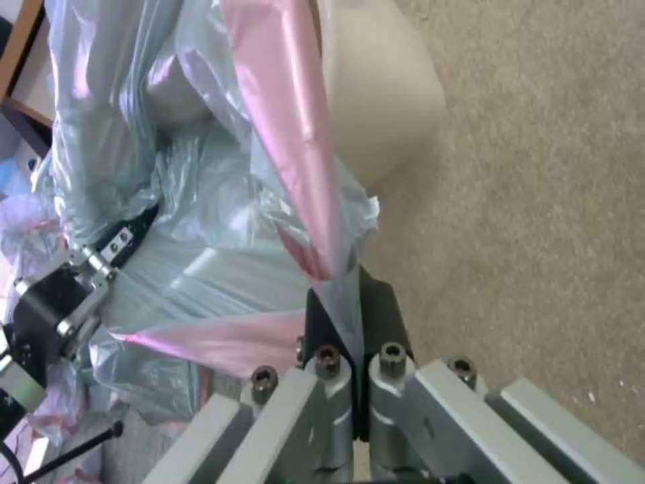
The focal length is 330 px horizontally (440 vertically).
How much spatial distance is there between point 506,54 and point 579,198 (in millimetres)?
208

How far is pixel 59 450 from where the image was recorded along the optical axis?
2.716 ft

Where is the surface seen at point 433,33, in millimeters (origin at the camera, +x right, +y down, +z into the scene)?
(199, -284, 588)

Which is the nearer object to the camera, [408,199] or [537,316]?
[537,316]

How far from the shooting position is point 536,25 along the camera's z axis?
18.88 inches

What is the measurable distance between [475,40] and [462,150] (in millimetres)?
151

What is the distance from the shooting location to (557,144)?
42.3 centimetres

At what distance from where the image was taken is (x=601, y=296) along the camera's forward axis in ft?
1.151

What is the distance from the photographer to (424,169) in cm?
53.2

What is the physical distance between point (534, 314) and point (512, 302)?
0.024 m

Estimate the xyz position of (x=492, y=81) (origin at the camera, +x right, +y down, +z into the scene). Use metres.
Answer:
(0.260, -0.186, 0.500)

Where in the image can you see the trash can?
(376, 113)

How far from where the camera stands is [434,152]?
0.530 m

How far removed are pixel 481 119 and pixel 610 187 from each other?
0.584 feet

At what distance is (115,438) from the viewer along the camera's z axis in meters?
0.884

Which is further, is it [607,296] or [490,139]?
[490,139]

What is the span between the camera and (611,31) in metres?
0.418

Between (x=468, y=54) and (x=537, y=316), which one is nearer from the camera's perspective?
(x=537, y=316)
